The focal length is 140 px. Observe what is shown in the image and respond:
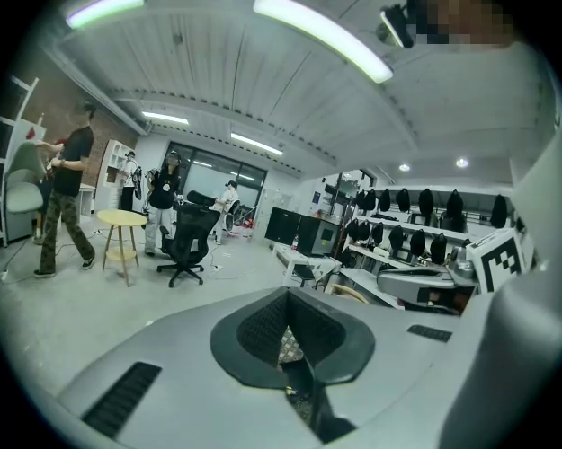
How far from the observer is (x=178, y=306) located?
1.064 meters

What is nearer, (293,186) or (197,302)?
(197,302)

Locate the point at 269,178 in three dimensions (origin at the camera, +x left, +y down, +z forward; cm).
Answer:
(40.4, -158.9, 449.2)

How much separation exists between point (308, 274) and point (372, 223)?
1.094m

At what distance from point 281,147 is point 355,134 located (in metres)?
1.936

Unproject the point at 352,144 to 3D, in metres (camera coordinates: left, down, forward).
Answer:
(-1.374, -1.569, 2.216)

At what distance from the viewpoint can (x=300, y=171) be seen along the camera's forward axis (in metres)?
4.683

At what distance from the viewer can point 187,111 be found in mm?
2202

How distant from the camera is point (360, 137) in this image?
1.945 meters

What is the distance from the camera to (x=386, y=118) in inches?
50.46

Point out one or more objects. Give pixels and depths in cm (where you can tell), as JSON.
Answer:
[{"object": "round yellow side table", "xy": [119, 222]}, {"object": "black swivel office chair", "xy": [187, 239], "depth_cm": 133.9}]

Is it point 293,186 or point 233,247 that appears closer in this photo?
point 233,247

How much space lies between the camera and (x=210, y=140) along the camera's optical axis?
3575 millimetres

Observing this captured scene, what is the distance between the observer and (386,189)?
135.4cm

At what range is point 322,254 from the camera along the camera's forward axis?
1.644 meters

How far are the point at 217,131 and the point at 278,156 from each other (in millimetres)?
1915

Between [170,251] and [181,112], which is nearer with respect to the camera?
[170,251]

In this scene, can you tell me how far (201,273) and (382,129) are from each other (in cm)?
350.2
